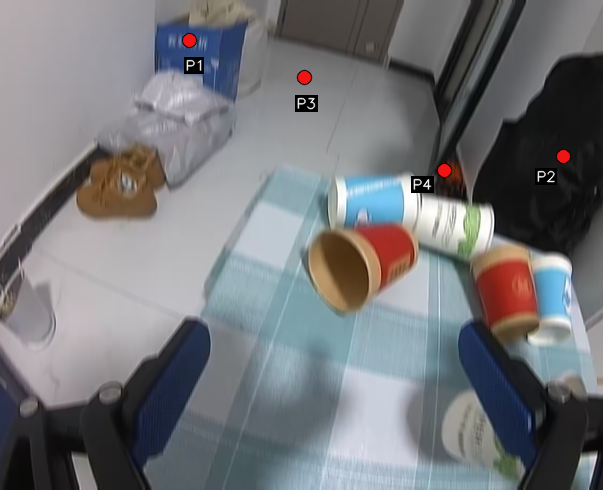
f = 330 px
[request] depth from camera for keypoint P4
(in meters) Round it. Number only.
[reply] 1.14
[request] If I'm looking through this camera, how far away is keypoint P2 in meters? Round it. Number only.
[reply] 0.38
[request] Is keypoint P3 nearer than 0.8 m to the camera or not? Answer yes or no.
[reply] No.
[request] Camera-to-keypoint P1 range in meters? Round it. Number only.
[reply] 0.96
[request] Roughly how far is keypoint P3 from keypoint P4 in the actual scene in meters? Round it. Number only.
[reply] 1.00
